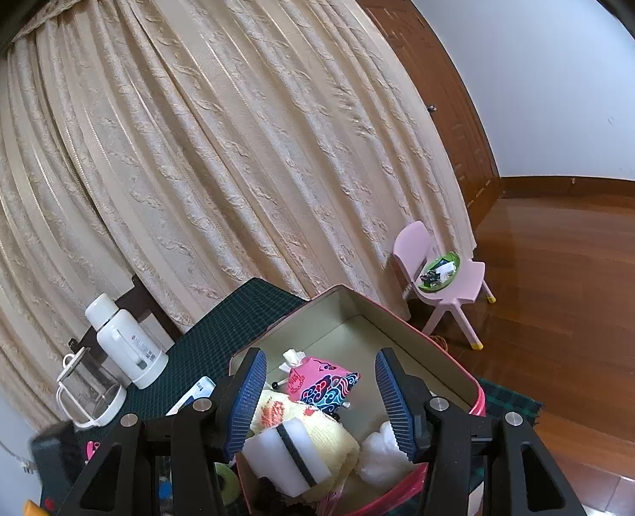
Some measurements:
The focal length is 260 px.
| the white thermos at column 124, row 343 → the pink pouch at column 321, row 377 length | 52.2 centimetres |
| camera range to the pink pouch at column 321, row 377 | 22.3 centimetres |
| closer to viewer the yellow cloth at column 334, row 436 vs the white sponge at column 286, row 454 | the white sponge |
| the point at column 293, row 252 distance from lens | 89.1 centimetres |
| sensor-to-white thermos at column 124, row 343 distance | 47.1 centimetres |
